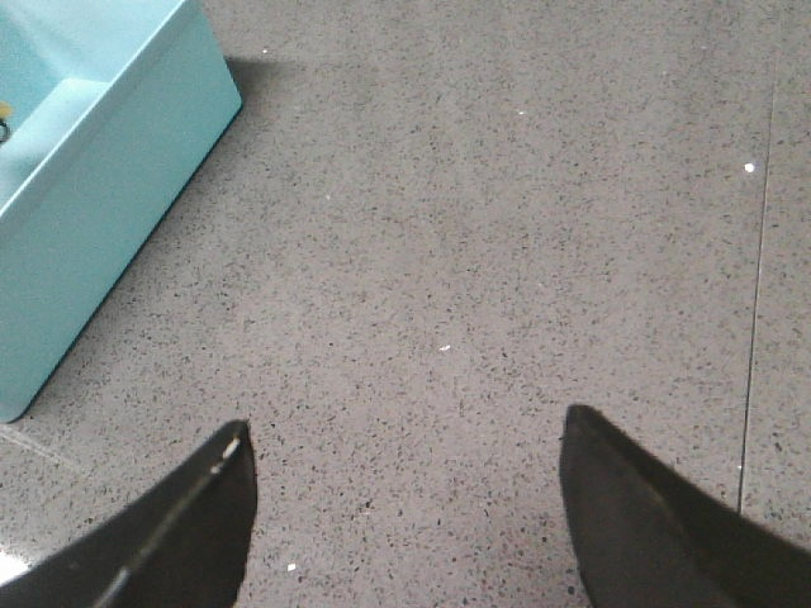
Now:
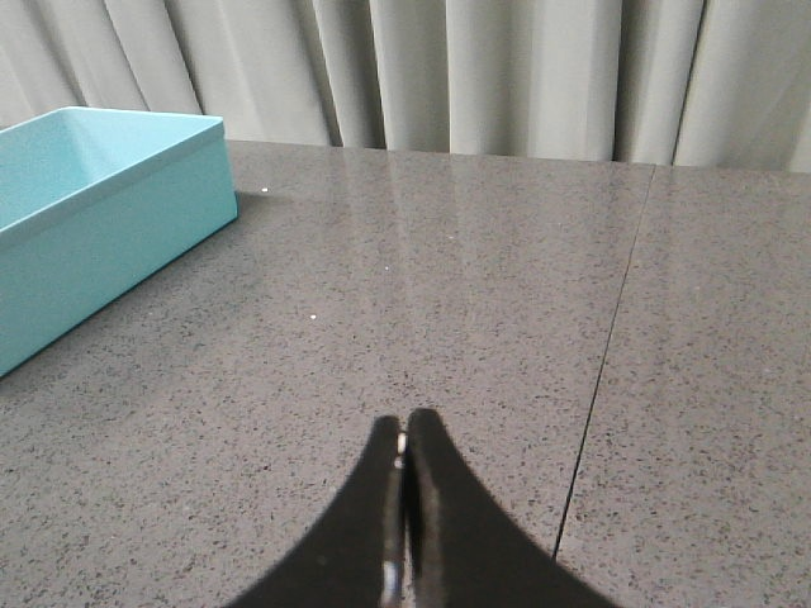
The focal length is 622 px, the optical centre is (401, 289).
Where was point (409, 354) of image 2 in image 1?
[502, 318]
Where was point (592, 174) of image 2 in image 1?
out of view
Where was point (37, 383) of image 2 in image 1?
[82, 392]
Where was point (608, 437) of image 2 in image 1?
[776, 439]
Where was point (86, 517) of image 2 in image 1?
hidden
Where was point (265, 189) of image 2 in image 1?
[265, 49]
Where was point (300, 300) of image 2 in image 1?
[351, 241]
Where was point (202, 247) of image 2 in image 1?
[212, 161]
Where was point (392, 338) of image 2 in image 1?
[476, 295]
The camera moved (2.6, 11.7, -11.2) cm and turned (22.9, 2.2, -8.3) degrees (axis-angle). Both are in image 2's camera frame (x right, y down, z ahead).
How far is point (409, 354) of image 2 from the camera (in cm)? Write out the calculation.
Match in image 1: (502, 318)
Lens distortion: small
Without the rotation = (502, 318) rotated by (-22.9, -2.2, 8.3) degrees = (462, 600)
Disparity in y = 600 - 354 = 246 px
Pixels from centre = 600 - 289 = 311 px
Depth = (focal length * move down - pixels from centre * move ahead) / disparity = (622 * 11.7 - 311 * (-11.2)) / 246 = (7277.4 - (-3483.2)) / 246 = 10760.6 / 246 = 43.7 cm
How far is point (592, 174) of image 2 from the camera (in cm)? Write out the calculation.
Match in image 1: out of view, so can't triangulate
Depth by eye: about 64.9 cm
